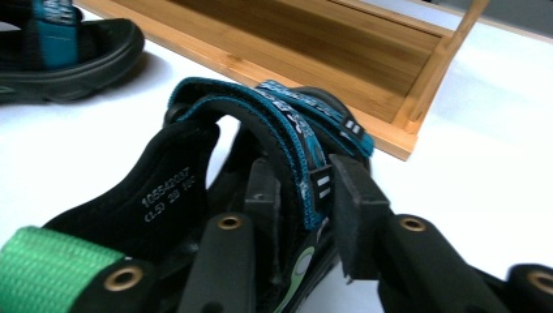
Are the camera and the point at (24, 90) separated by more than 0.1 m? -> yes
Need depth of the point at (131, 90) from the camera. Reply in plain English. -> The point at (131, 90) appears at a camera distance of 0.226 m.
What's the camera's distance to the point at (415, 85)? Reply in plain English. -> From the lens, the point at (415, 85) is about 0.247 m away.
Find the distance between the point at (127, 108) and the camera. Reply in plain English. -> In camera coordinates, the point at (127, 108) has a depth of 0.213 m.
Check: the point at (463, 206) nearer than 0.28 m to camera? -> yes
